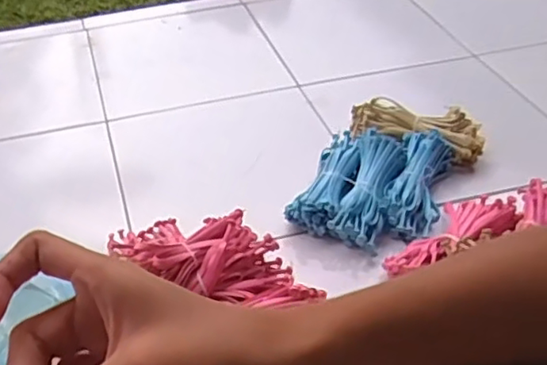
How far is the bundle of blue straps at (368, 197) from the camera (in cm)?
96.8
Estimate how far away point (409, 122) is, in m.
1.033
